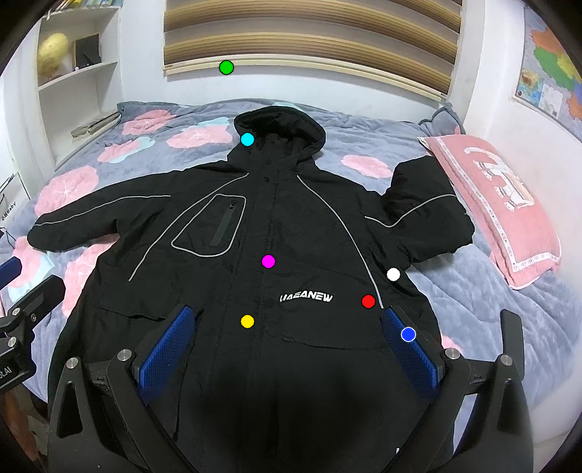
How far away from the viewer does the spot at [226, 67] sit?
75.4 cm

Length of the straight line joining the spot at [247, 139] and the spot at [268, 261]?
40.0 cm

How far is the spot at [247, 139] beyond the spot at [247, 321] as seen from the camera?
31.0 cm

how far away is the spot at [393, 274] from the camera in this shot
31.4 cm

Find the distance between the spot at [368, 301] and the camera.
28.7 cm

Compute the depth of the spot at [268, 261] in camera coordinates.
33.2 cm

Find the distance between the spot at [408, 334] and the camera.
8.2 cm

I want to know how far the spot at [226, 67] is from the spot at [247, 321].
104.1 cm

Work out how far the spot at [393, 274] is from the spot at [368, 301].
6.5 cm

